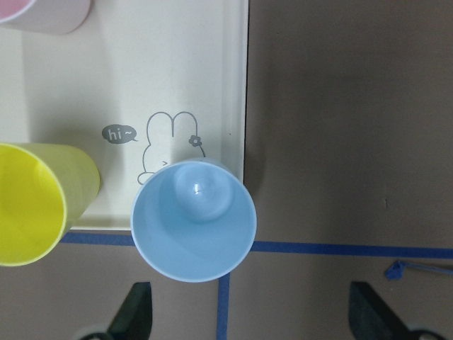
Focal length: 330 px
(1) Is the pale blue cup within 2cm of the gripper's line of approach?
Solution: no
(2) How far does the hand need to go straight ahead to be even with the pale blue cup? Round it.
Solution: 12cm in the pointing direction.
